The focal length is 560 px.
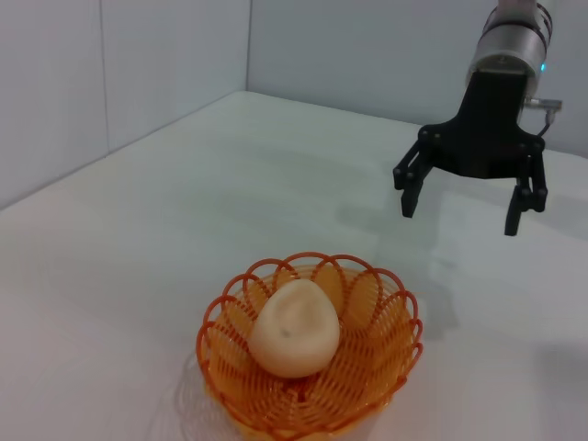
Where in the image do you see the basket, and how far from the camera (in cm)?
[362, 390], 33.8 cm

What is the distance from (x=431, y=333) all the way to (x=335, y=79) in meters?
0.55

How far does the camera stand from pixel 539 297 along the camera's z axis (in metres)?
0.47

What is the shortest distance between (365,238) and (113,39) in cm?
32.5

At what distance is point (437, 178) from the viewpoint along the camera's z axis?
675 millimetres

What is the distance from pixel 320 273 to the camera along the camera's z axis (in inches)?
15.79

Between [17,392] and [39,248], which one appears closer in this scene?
[17,392]

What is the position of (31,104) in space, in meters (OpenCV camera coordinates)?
(-0.224, -0.104, 0.495)

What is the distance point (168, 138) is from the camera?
69.5 centimetres

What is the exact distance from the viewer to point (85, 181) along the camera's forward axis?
0.57 metres

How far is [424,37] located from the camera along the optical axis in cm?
80.4

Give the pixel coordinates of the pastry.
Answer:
[294,328]

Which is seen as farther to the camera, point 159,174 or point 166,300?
point 159,174

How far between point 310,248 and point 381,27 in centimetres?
45.8

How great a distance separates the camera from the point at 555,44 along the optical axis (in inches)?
30.18

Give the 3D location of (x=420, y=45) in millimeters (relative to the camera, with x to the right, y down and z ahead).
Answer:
(190, -256, 811)

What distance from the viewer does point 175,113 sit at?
735 mm

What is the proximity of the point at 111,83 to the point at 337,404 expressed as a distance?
423 mm
